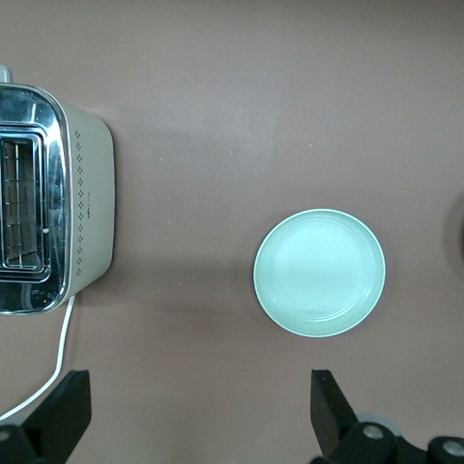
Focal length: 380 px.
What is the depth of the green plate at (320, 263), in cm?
57.3
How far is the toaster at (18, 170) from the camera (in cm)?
40.5
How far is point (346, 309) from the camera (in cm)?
58.7
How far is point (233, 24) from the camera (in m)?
0.541
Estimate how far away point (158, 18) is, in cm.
54.1
